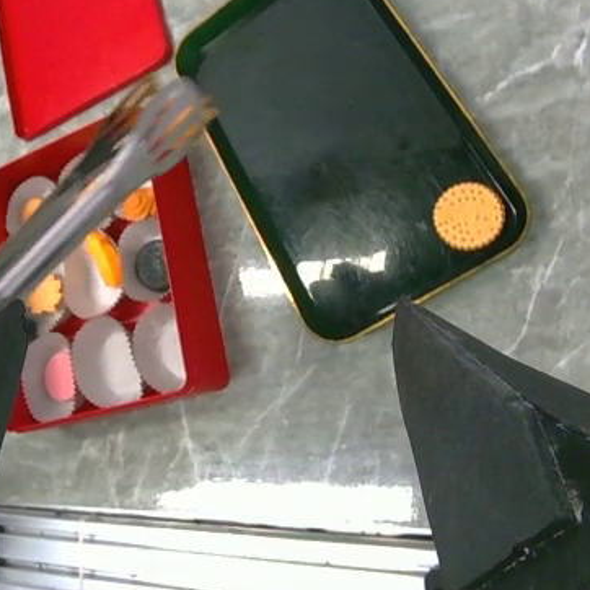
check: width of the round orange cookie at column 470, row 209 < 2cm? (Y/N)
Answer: N
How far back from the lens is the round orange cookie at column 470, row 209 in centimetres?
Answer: ~45.2cm
